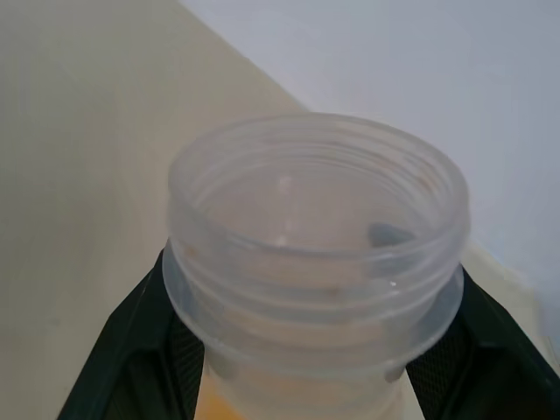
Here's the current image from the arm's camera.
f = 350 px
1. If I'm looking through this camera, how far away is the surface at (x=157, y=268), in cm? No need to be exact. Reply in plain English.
The range from the camera to the surface at (x=157, y=268) is 7 centimeters.
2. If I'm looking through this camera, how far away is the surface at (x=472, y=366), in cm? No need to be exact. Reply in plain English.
The range from the camera to the surface at (x=472, y=366) is 6 centimeters.
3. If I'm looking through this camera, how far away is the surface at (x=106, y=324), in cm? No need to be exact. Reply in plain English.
The range from the camera to the surface at (x=106, y=324) is 6 centimeters.
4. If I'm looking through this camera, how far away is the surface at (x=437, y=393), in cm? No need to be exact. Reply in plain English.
The range from the camera to the surface at (x=437, y=393) is 7 centimeters.
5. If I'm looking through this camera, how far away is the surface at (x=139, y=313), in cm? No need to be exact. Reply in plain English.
The range from the camera to the surface at (x=139, y=313) is 6 centimeters.
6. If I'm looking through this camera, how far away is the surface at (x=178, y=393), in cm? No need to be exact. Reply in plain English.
The range from the camera to the surface at (x=178, y=393) is 7 centimeters.
